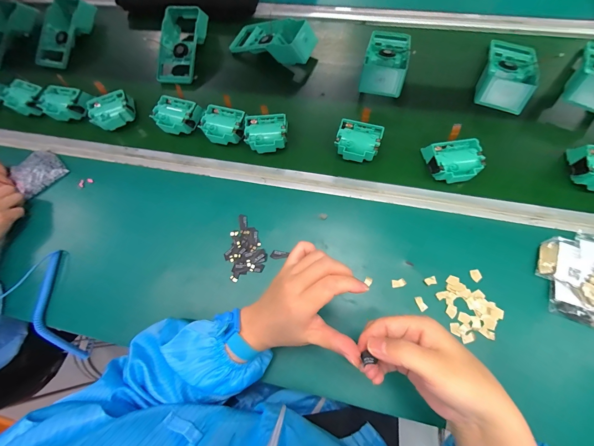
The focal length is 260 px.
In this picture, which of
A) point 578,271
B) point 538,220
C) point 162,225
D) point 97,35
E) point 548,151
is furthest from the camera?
point 97,35

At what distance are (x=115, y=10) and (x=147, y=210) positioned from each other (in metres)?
0.600

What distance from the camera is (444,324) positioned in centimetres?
37.7

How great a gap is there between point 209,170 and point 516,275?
52.9cm

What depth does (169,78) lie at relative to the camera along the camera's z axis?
0.597 metres

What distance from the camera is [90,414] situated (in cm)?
23.3

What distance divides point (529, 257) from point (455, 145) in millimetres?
206

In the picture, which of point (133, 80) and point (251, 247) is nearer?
point (251, 247)

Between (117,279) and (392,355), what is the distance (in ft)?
1.854

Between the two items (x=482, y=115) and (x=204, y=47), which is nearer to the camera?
(x=482, y=115)

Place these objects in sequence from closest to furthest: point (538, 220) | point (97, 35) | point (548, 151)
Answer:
1. point (538, 220)
2. point (548, 151)
3. point (97, 35)

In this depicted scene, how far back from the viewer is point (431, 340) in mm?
240

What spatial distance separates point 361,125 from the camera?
1.502 ft

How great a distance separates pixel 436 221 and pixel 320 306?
274 mm

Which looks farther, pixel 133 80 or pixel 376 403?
pixel 133 80

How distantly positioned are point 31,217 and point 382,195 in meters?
0.647

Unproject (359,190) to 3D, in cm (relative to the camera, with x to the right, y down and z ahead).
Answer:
(10.9, -5.6, 45.2)

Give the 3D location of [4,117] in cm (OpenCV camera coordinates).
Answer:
(-66.0, -23.7, 58.7)

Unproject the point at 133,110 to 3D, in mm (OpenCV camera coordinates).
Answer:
(-348, -240, 555)

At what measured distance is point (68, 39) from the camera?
2.243ft

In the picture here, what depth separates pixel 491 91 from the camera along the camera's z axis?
0.463 meters

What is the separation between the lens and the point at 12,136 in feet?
1.722

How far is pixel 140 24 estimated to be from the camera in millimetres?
729
